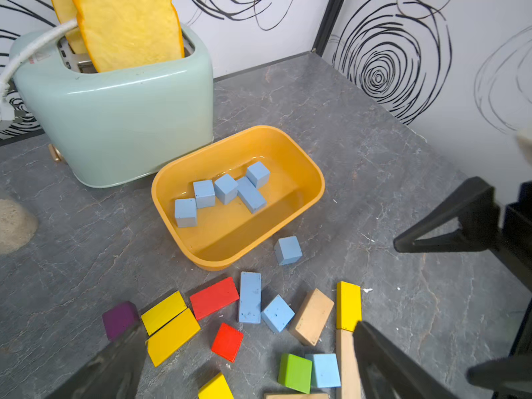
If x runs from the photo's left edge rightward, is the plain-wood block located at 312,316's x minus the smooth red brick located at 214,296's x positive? Yes
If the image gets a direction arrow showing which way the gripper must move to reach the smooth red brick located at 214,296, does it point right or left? Left
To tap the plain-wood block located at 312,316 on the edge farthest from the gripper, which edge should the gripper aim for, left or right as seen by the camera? Right
